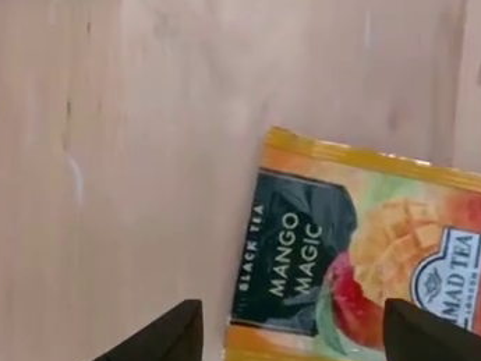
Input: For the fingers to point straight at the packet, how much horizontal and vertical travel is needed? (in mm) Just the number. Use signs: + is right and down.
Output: (25, -17)
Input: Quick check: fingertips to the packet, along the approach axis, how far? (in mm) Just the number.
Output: 23
